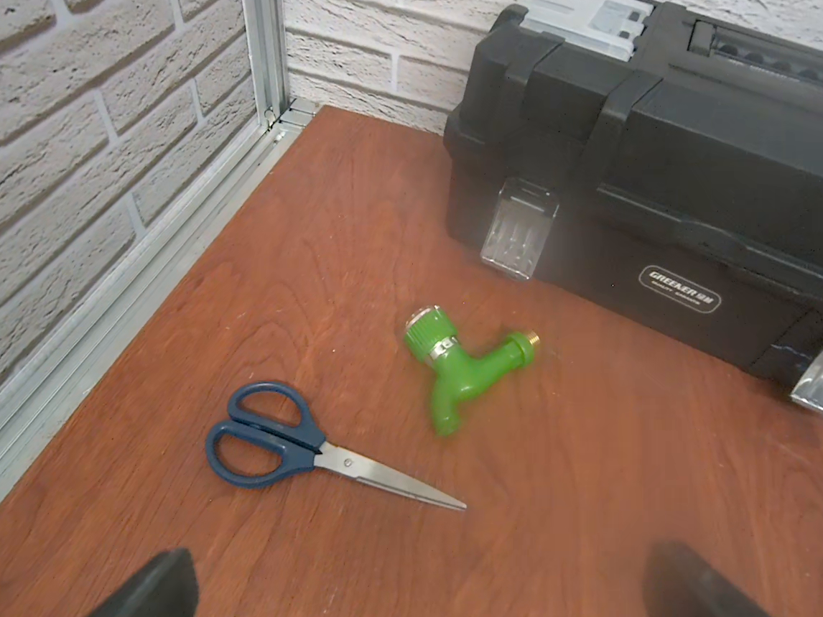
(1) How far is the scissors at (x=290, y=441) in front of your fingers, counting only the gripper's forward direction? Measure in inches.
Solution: around 6.8 in
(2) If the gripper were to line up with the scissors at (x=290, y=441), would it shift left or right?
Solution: left
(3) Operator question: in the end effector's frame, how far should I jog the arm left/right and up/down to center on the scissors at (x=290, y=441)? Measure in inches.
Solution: left 3.4 in, then down 5.2 in
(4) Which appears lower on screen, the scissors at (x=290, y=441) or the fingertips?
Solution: the fingertips
